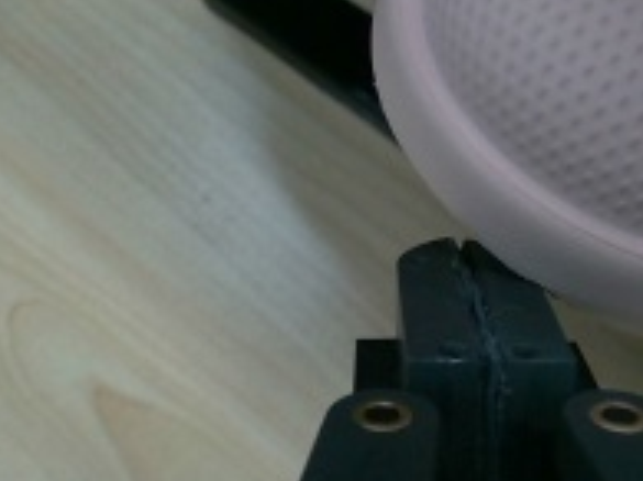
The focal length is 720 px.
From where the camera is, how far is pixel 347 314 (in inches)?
8.31

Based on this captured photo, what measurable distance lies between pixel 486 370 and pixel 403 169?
15.5 cm

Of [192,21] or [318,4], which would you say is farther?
[192,21]

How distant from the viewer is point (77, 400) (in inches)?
8.50

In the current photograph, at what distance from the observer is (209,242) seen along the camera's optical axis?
23.1 centimetres

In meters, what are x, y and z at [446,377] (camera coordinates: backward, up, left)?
(-0.079, -0.015, -0.014)

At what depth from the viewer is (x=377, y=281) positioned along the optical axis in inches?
8.43

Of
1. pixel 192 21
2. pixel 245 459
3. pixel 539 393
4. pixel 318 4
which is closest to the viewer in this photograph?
pixel 539 393

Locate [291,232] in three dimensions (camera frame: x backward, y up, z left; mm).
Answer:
(-227, 2, 9)

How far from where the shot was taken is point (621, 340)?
7.57 inches

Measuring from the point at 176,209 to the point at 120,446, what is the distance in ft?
0.249

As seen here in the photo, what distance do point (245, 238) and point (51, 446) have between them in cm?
8.2

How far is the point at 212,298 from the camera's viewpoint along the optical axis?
0.728 feet

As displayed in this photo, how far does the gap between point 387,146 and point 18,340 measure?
0.130 m

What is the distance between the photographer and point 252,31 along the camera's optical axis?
0.853 ft

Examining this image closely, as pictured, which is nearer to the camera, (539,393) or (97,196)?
(539,393)

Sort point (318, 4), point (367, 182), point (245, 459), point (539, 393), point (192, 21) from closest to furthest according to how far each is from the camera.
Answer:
point (539, 393) → point (245, 459) → point (367, 182) → point (318, 4) → point (192, 21)

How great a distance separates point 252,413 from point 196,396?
18 millimetres

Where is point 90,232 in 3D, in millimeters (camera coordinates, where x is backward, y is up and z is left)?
(-242, 3, 74)

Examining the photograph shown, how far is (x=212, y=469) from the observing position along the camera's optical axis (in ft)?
0.652

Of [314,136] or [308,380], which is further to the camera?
[314,136]

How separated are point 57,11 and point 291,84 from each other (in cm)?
10.5

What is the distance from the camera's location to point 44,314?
0.231m
